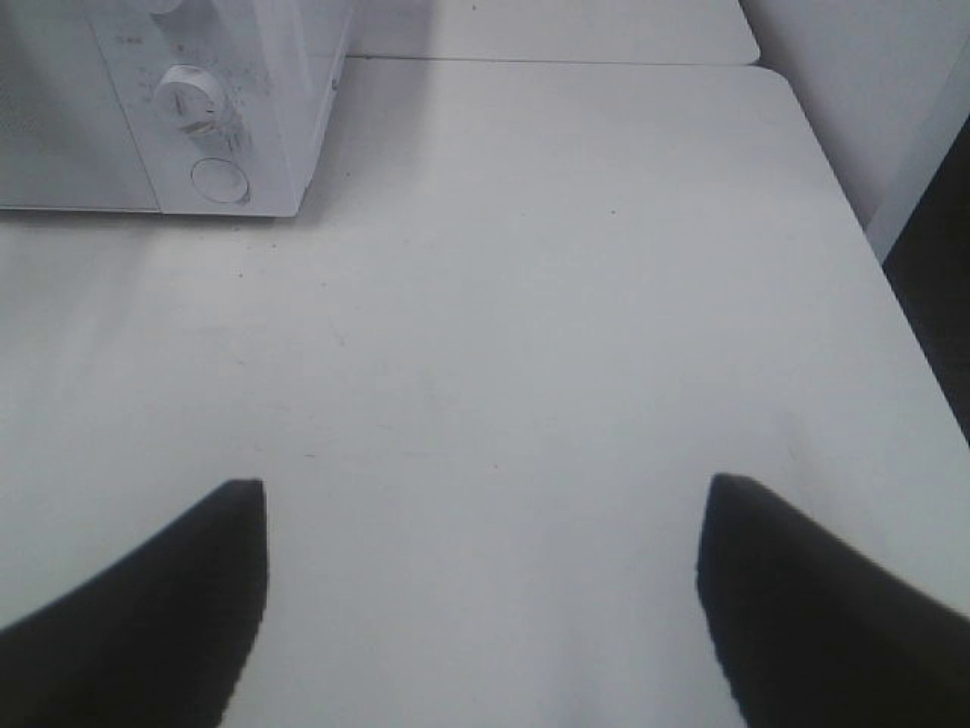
Q: Is the tool tip left of the microwave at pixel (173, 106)? (Y/N)
A: N.
Q: wrist view, fingers at the microwave, up or down?
A: up
Q: Ignoring left-right and up-down, how far ahead of the fingers along the approach axis is the microwave, in centimeters? Round it.
A: 35
